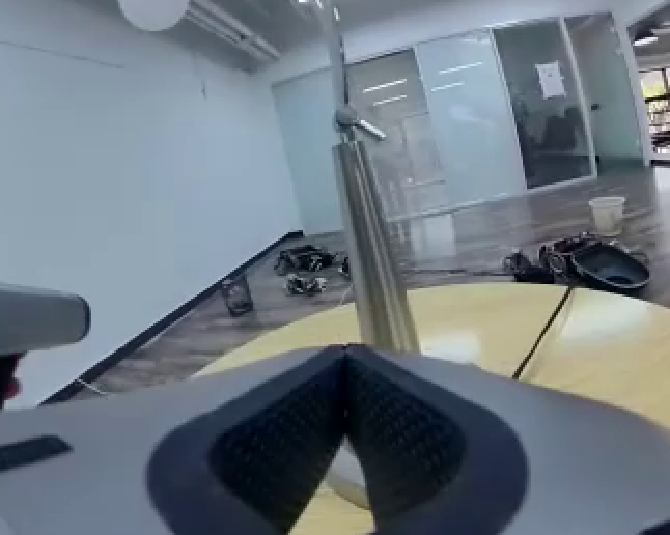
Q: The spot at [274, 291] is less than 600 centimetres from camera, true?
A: Yes
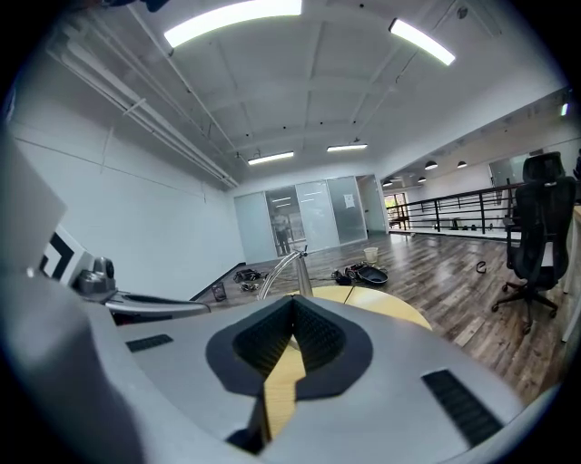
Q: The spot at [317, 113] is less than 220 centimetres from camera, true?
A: No
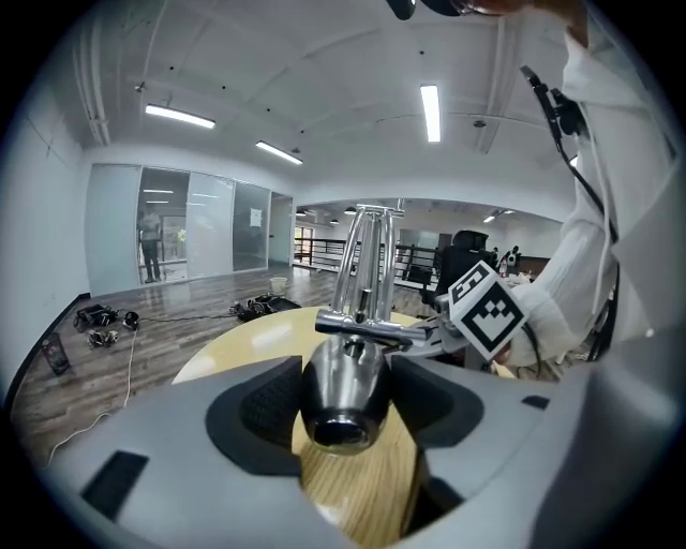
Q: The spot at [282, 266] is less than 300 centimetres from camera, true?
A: No
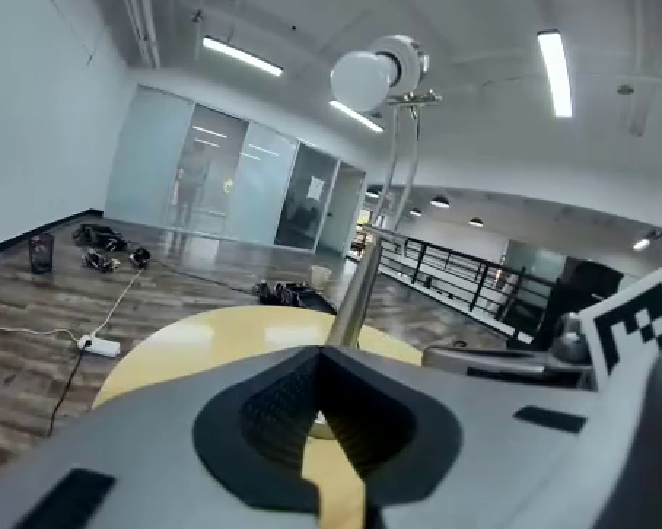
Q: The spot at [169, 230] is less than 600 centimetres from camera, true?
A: Yes
